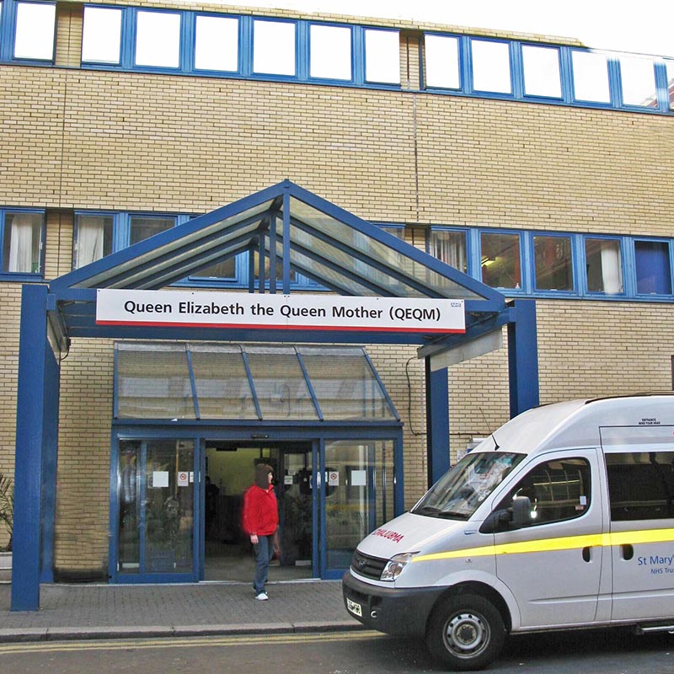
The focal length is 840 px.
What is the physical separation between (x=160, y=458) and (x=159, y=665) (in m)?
4.94

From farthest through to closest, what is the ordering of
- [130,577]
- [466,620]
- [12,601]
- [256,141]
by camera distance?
[256,141] → [130,577] → [12,601] → [466,620]

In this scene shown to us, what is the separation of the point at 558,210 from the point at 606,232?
99 cm

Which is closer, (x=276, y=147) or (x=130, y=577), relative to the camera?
(x=130, y=577)

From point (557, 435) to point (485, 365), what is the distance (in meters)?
6.20

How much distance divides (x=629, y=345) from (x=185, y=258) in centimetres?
794

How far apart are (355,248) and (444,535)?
14.7ft

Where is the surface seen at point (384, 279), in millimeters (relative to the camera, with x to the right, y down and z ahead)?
(652, -791, 11508)

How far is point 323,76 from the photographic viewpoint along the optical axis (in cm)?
1448

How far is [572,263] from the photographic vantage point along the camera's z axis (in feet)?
48.4

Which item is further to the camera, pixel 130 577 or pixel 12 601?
pixel 130 577

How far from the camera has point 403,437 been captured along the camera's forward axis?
13.5 m

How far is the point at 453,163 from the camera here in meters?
14.6

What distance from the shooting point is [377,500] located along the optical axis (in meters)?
12.8

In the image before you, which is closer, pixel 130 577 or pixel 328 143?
pixel 130 577

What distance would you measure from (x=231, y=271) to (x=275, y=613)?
5878 mm

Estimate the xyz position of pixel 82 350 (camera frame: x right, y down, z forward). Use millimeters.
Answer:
(-3888, 200, 12852)

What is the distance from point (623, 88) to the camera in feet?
51.3

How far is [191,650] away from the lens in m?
8.05

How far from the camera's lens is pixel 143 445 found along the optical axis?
12.1 m

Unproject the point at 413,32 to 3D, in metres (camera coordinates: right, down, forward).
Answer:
(1.36, -5.42, 14.95)

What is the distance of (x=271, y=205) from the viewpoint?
1070 cm

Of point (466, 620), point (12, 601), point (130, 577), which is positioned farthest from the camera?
point (130, 577)
